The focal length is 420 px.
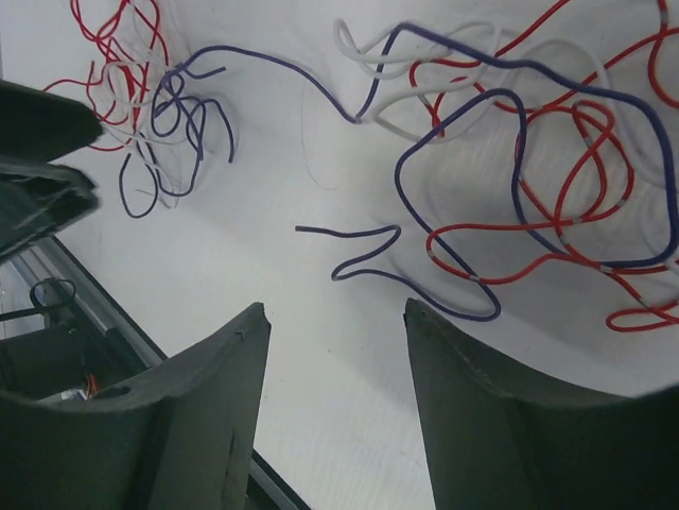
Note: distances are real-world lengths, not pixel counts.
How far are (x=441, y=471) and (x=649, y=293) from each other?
7.9 centimetres

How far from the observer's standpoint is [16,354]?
1.161ft

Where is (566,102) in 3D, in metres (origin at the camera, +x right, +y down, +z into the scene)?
(0.068, -0.048, 0.124)

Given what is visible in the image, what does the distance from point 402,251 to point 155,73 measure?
204 mm

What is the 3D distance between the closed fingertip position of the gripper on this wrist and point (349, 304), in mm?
42

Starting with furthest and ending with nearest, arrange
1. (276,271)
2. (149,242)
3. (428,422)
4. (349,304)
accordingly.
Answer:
(149,242) > (276,271) > (349,304) > (428,422)

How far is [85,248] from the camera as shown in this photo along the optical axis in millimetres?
382

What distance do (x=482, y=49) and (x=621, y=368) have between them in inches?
4.38

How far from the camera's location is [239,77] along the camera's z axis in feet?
0.700

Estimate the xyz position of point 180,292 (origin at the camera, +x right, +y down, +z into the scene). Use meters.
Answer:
(-0.110, 0.022, 0.285)

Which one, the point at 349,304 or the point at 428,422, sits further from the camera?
the point at 349,304

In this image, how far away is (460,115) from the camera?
0.476 feet

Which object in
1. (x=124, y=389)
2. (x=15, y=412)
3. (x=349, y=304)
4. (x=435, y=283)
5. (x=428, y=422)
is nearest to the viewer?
(x=15, y=412)

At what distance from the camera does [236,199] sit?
0.231 metres

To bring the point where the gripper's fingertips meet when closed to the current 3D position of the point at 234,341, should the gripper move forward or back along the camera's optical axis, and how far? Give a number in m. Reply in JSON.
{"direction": "back", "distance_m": 0.045}

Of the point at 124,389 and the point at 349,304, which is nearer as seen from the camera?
the point at 124,389

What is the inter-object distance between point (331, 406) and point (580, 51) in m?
0.178

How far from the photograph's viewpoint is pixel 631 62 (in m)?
0.113

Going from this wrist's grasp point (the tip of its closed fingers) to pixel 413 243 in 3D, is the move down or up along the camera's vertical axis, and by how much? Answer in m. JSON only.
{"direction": "up", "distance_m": 0.024}

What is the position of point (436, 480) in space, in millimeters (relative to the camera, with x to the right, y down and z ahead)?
(26, 59, 111)

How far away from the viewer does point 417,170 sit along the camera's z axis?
0.522 ft

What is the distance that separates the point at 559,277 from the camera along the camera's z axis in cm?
13.3

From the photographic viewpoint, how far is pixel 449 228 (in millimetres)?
155

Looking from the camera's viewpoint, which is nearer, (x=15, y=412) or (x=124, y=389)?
(x=15, y=412)

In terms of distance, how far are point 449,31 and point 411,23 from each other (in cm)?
1.6

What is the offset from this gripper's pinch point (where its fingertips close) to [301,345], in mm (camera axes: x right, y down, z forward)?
(-19, 27, 67)

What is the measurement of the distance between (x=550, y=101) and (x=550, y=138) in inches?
0.44
